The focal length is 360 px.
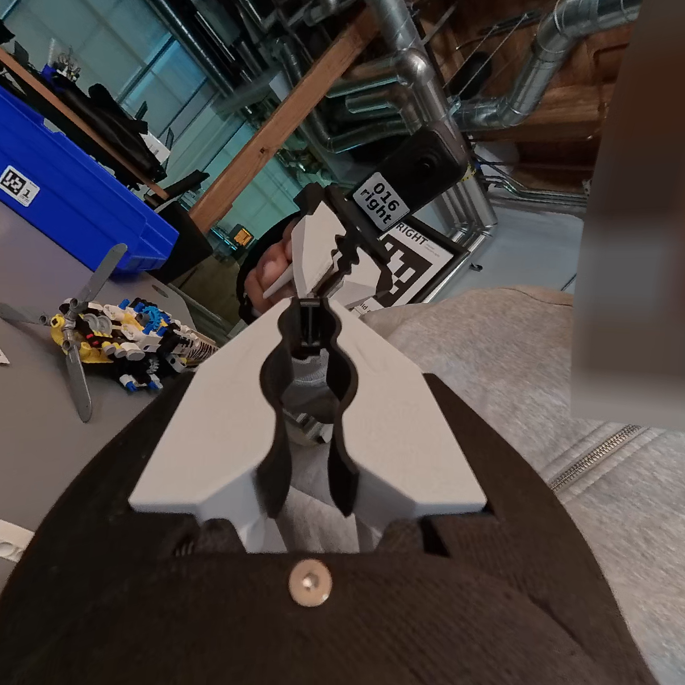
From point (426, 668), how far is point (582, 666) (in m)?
0.019

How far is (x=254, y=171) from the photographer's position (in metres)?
2.764

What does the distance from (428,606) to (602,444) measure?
0.940 ft

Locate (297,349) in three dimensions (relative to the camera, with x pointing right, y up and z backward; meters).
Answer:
(-0.018, -0.002, -0.136)

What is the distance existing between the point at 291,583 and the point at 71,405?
244 millimetres

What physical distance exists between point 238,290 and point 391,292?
0.603 metres

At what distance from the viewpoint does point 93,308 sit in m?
0.264

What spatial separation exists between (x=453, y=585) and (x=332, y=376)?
0.227 ft

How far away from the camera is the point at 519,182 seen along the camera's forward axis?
11.282 feet

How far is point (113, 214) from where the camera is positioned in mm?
437

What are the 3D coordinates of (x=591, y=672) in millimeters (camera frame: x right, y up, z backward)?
(29, -39, -46)

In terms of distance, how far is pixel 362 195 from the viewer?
11.35 inches

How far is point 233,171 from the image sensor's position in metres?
2.699

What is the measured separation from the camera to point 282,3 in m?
3.431

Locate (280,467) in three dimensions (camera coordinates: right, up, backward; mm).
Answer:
(-13, -25, -72)

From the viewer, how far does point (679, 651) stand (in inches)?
7.75

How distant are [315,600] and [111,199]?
0.527 metres

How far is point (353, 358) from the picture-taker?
101 millimetres
